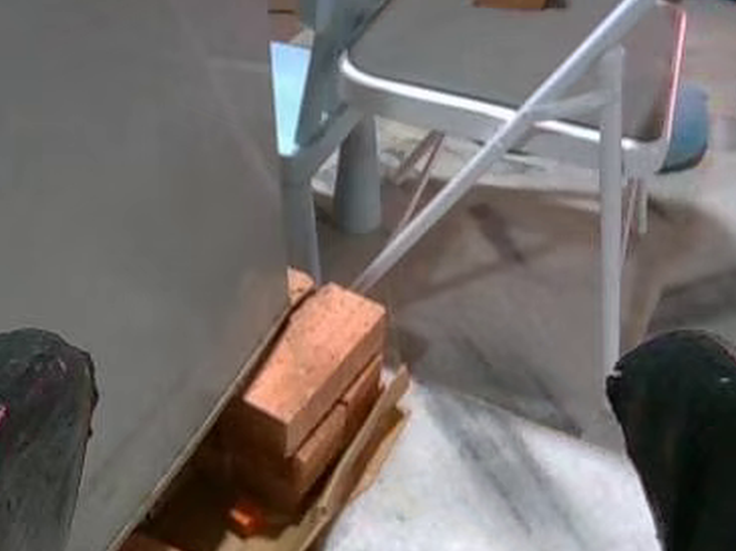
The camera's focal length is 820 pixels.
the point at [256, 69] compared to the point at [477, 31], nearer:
point at [256, 69]
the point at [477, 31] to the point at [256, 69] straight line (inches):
16.0
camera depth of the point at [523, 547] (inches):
38.0
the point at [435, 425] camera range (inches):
43.0
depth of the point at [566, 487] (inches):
40.5
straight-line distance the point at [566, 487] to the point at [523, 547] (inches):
4.2
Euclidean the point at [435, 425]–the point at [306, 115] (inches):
17.3
